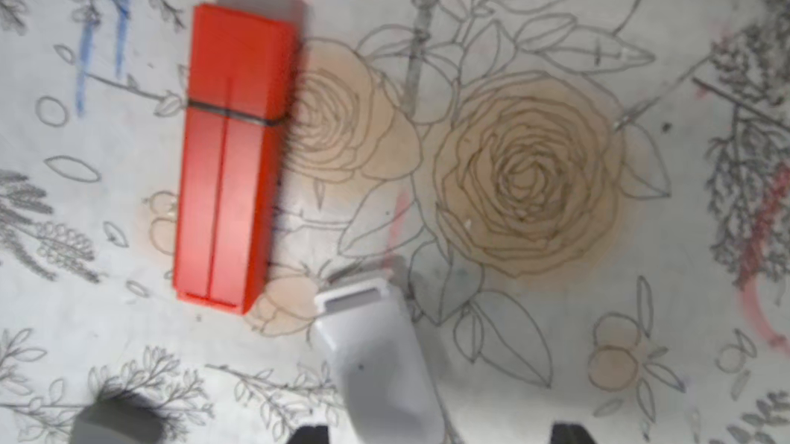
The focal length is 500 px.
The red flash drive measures 0.017m across.
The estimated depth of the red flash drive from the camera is 0.087m.
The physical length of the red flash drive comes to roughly 0.054m.
